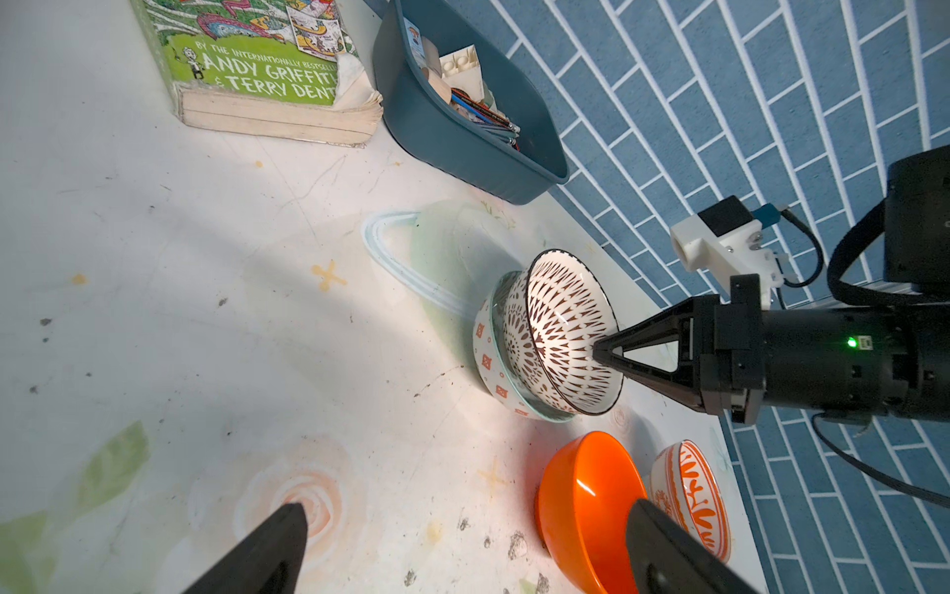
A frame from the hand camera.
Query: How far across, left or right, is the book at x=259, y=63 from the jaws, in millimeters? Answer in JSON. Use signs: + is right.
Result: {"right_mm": -129}
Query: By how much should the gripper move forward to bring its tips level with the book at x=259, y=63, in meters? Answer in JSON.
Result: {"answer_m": 0.193}
